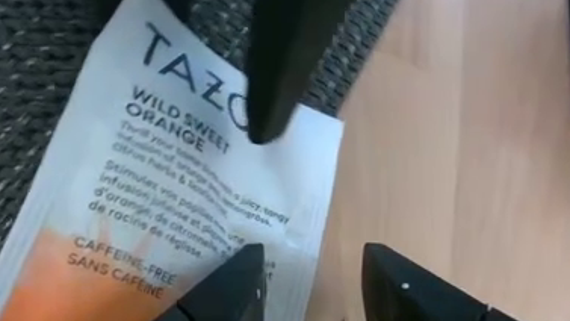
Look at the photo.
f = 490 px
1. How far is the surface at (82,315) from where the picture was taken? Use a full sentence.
The surface at (82,315) is at a depth of 9.7 cm.
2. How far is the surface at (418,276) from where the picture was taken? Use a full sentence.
The surface at (418,276) is at a depth of 8.6 cm.
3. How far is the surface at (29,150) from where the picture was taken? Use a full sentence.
The surface at (29,150) is at a depth of 10.7 cm.
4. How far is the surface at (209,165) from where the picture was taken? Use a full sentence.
The surface at (209,165) is at a depth of 11.9 cm.
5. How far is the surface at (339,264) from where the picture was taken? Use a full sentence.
The surface at (339,264) is at a depth of 12.3 cm.
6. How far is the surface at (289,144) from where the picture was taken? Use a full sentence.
The surface at (289,144) is at a depth of 13.1 cm.
